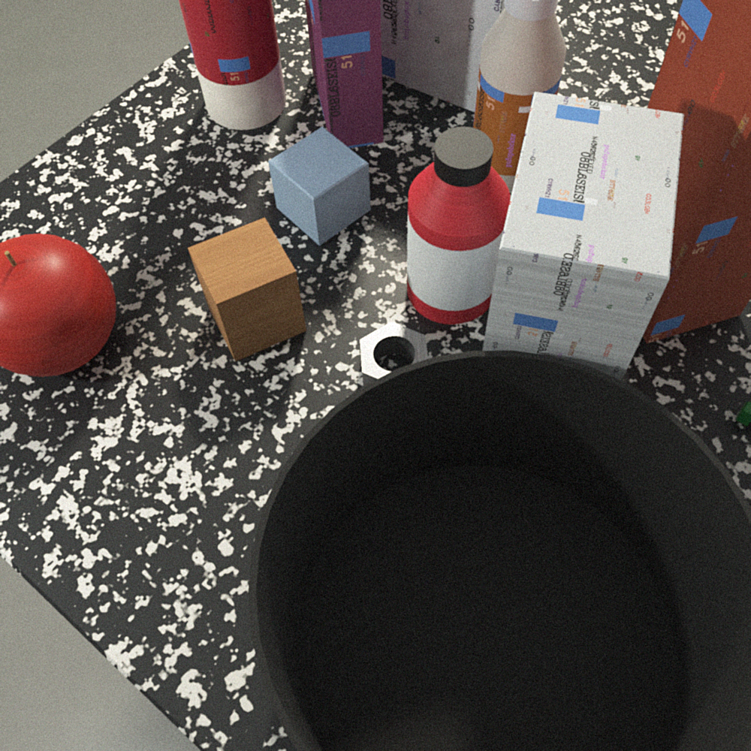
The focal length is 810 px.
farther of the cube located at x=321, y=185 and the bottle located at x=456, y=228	the cube
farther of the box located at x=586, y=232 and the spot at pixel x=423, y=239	the spot at pixel x=423, y=239
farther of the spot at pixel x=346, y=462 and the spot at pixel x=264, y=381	the spot at pixel x=264, y=381
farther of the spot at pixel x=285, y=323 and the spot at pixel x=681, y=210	the spot at pixel x=285, y=323
